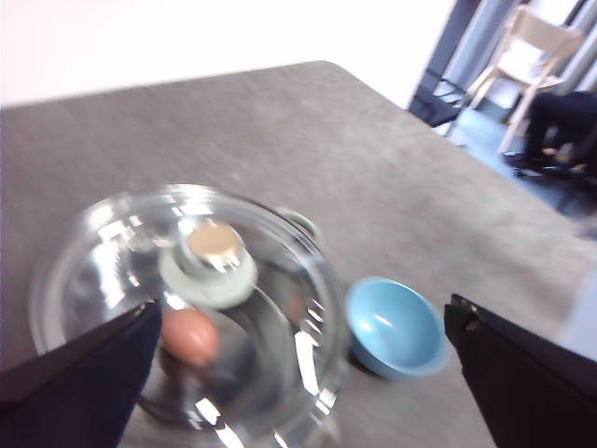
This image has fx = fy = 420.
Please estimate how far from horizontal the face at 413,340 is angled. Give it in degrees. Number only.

47

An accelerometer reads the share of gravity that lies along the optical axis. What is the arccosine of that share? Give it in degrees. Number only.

48

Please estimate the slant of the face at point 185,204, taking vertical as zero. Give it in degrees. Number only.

47

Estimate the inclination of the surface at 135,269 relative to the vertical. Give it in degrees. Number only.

37

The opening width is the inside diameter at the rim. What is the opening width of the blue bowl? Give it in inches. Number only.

4.4

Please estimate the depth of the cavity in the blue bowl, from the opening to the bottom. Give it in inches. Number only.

1.9

